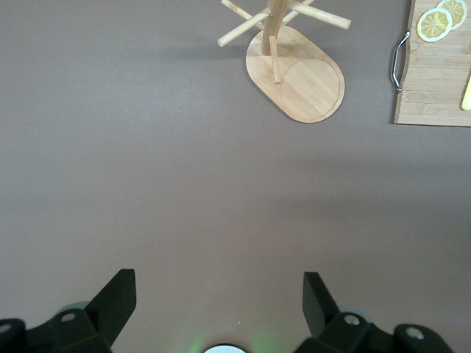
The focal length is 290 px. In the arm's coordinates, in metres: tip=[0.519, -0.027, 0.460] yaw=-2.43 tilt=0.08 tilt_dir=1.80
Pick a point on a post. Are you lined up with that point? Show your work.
Post: pixel (272, 26)
Going straight down, the gripper lands at: (240, 174)
Error right in the image ≈ 0.053 m
Error up in the image ≈ 0.238 m
Image right, in the arm's axes = (cos(yaw), sin(yaw)) = (cos(-2.43), sin(-2.43)) = (-0.757, -0.653)
Image up, in the arm's axes = (-sin(yaw), cos(yaw)) = (0.653, -0.757)
Move = error right × image right + error up × image up = 0.053 × (-0.757, -0.653) + 0.238 × (0.653, -0.757) = (0.115, -0.215) m
Target = tip + move = (0.519, -0.027) + (0.115, -0.215) = (0.634, -0.242) m
Distance to move = √(0.115² + (-0.215)²) = 0.244 m
Lined up (within 0.02 m)? 0.244 ≥ 0.02, so no
